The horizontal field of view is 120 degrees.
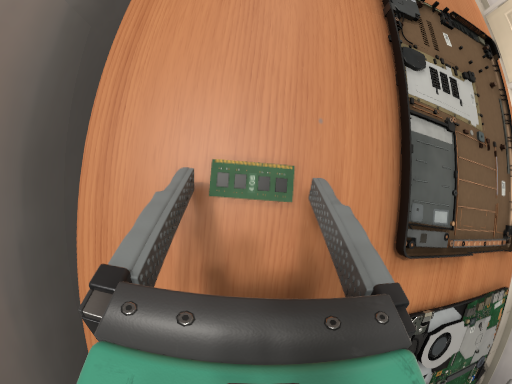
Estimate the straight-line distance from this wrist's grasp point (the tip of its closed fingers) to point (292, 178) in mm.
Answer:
44

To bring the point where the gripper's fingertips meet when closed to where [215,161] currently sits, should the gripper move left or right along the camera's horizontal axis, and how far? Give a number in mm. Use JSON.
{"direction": "left", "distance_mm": 30}

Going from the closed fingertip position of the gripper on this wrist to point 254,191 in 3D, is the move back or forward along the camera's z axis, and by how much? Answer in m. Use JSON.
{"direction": "forward", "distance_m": 0.027}

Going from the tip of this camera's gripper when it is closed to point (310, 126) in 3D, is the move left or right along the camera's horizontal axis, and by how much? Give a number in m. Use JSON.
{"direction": "right", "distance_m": 0.049}

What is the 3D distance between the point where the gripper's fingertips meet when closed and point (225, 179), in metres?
0.033

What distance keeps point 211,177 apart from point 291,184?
0.213ft

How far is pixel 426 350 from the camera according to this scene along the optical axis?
0.184 m

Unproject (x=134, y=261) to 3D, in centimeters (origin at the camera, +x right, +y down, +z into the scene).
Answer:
(-4.4, 2.5, 7.9)

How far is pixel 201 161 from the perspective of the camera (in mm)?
195

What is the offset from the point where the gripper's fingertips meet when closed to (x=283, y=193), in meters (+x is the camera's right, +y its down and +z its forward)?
(0.024, 0.007, 0.028)

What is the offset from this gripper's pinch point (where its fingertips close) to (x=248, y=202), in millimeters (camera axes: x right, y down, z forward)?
(-4, 14, 28)

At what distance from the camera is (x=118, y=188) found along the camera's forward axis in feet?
0.622

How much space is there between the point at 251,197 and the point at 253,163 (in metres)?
0.027

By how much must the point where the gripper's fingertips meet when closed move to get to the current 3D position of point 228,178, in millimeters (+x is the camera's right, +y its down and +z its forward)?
(-20, -5, 25)

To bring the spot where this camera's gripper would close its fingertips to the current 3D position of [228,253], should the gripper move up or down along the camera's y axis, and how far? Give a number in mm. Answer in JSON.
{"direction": "down", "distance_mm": 56}

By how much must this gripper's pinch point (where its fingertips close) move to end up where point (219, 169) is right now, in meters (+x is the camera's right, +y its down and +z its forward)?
(-0.027, -0.012, 0.026)

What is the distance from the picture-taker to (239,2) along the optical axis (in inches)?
8.02

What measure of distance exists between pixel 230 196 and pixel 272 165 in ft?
0.138

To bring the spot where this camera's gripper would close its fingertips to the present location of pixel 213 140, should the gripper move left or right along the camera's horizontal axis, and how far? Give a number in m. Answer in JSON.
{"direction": "left", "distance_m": 0.033}

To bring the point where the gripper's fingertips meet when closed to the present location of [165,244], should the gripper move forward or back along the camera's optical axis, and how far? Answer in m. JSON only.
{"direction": "back", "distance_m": 0.062}
